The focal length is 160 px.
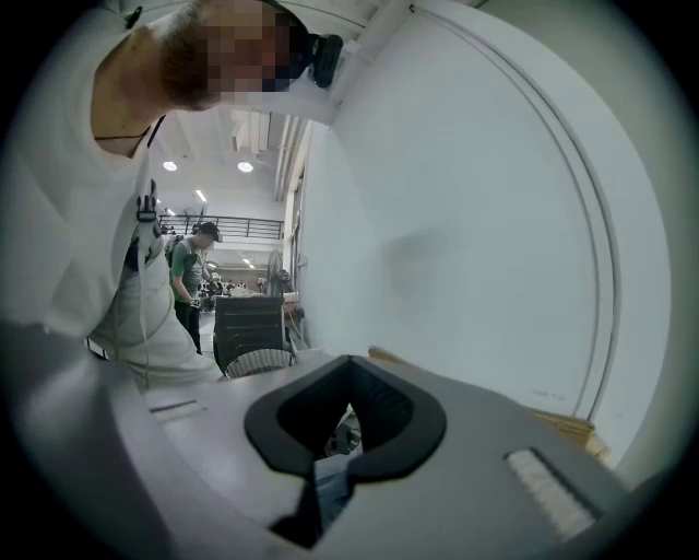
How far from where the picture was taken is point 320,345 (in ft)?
4.055

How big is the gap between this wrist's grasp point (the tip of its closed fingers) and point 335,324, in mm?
899

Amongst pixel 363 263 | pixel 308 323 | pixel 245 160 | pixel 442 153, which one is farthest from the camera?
pixel 245 160

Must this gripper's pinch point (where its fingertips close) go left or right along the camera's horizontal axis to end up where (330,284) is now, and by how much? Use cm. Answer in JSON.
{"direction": "left", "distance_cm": 12.3}

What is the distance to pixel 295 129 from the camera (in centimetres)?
273.5

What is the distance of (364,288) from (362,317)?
0.130m

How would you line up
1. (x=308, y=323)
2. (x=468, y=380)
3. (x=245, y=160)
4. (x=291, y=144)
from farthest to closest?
(x=245, y=160) > (x=291, y=144) > (x=308, y=323) > (x=468, y=380)

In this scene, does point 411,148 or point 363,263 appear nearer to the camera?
point 411,148

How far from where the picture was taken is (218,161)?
13.574ft

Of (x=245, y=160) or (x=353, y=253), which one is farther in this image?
(x=245, y=160)

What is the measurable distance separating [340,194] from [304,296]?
3.872ft

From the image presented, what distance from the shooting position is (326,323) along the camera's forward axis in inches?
44.23

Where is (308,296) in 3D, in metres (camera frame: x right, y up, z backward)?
(-0.408, -0.203, -1.576)

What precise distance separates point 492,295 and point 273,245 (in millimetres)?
6112

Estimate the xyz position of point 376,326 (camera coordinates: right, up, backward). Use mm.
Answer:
(98, -193, -616)

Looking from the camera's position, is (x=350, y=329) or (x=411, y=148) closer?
(x=411, y=148)

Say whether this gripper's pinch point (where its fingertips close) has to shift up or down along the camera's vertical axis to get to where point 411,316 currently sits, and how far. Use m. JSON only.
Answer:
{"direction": "down", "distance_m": 0.067}

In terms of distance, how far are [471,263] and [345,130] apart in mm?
1144

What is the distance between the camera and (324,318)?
1.151 m

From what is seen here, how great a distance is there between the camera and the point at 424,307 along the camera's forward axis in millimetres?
429

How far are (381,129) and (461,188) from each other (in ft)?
1.677

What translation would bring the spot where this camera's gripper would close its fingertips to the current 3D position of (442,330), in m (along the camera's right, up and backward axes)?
(0.238, -0.084, -0.267)

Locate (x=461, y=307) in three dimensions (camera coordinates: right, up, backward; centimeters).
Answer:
(25.3, -7.3, -33.5)

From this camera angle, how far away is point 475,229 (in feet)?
1.005

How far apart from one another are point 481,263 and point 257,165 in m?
6.527

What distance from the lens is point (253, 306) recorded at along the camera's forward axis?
3.205 feet

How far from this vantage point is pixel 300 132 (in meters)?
2.807
